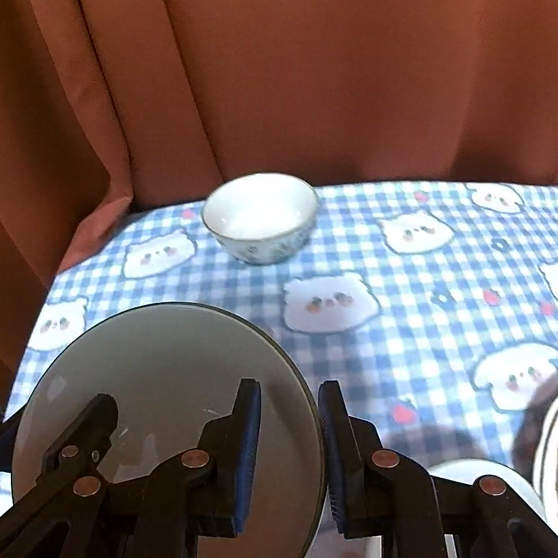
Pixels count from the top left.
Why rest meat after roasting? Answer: Resting lets the juices settle back through the meat so it stays moist when cut.
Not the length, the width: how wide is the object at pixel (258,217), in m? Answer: 0.122 m
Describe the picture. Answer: A robot gripper reaches over a table with a checked cartoon-animal cloth, dishes on top and a reddish-brown curtain behind.
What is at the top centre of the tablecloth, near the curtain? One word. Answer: Bowl
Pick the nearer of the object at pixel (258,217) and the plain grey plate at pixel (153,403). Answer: the plain grey plate
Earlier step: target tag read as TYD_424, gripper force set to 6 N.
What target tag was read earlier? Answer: The target tag read earlier was TYD_424.
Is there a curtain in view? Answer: Yes, there is.
